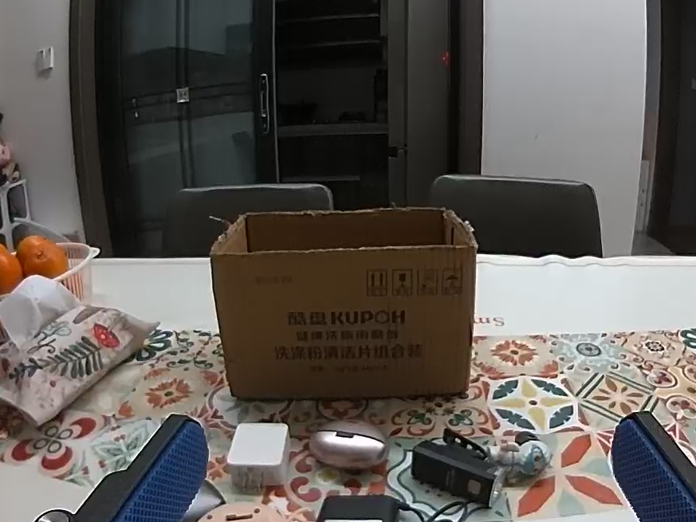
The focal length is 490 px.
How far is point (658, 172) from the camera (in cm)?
345.9
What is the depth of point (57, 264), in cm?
55.7
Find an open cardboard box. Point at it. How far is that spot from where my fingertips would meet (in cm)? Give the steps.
Where the fingertips would meet: pixel (411, 411), depth ≈ 12.9 cm
Open cardboard box: pixel (343, 314), depth ≈ 41.1 cm
Ahead = object depth − fingertip depth = 41.1 − 12.9 = 28.2 cm
Right of the fingertips ≈ -5.5 cm
Down from the fingertips ≈ -0.5 cm
Total distance = √(ahead² + right² + down²) = √(28.2² + (-5.5)² + (-0.5)²) = 28.7 cm
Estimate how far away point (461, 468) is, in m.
0.33
